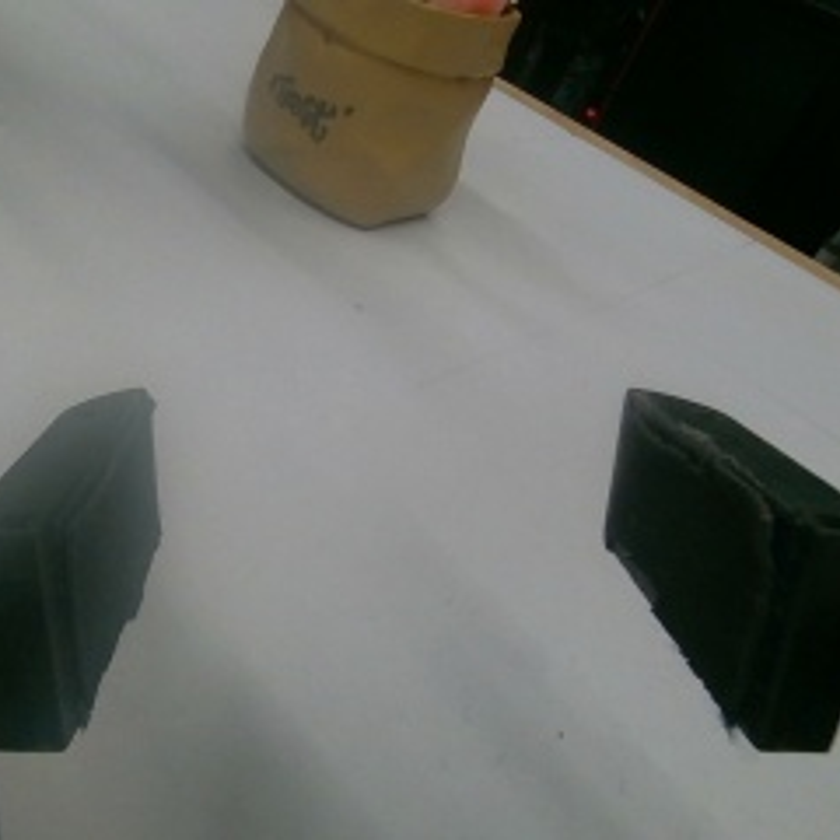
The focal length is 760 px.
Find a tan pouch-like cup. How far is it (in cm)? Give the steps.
Pixel: (372, 75)
Opposite edges: (265, 52), (468, 131)
Span in the image = sqrt((468 - 265)**2 + (131 - 52)**2) = 218 px
True span ~ 7.6 cm
Depth = focal length * true span / span in the image = 760 * 7.6 / 218 = 26.5 cm
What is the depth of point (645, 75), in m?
1.761
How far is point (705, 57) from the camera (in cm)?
161.6
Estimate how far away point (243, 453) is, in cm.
17.6
